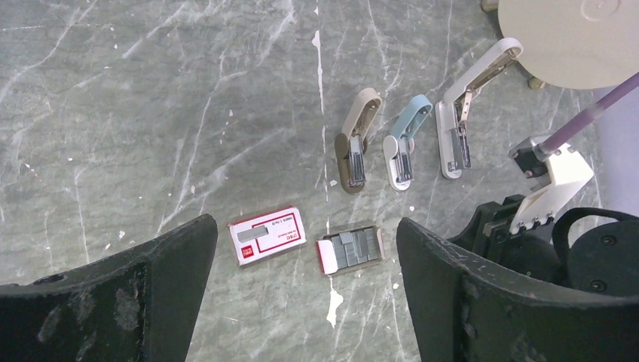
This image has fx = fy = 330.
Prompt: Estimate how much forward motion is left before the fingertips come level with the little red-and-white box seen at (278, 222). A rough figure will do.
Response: 9 centimeters

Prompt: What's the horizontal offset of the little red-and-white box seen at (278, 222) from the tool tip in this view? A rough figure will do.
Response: 3 centimeters to the left

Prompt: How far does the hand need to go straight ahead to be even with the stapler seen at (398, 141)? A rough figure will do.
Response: 19 centimeters

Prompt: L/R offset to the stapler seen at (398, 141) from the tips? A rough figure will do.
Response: 10 centimeters to the right

